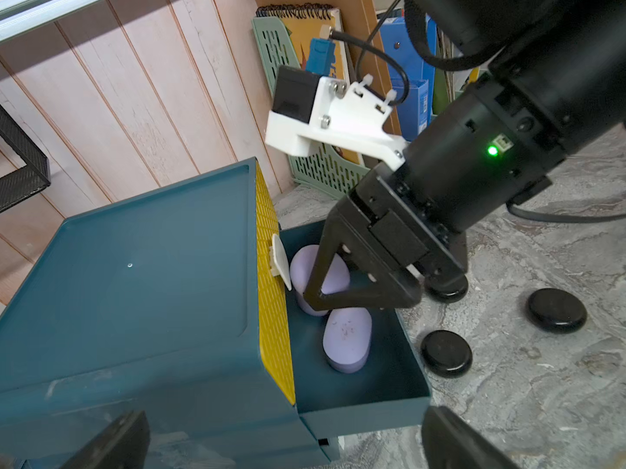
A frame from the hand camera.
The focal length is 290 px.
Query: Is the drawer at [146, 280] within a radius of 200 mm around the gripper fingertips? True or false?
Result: true
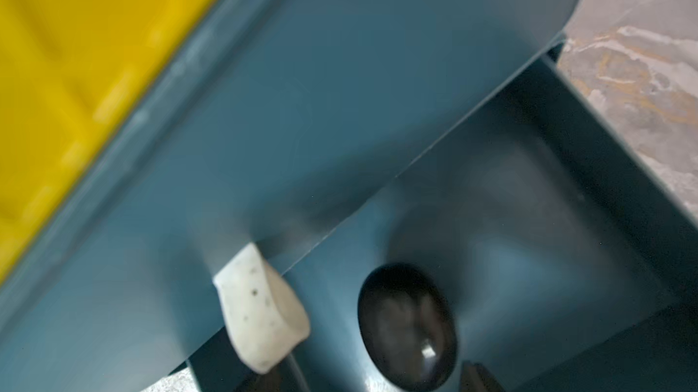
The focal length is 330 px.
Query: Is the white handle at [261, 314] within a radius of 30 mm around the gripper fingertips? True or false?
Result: false
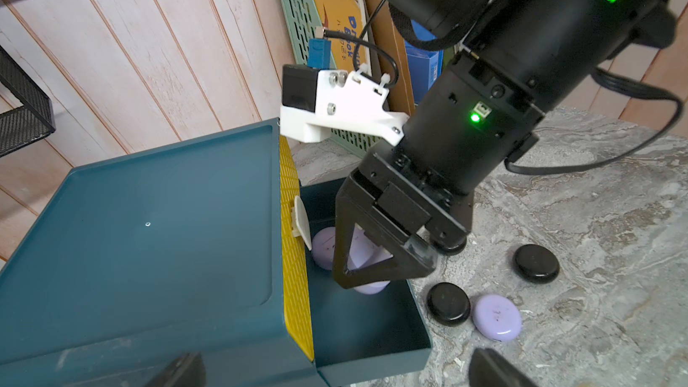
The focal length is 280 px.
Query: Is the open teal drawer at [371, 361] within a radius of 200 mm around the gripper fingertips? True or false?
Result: true
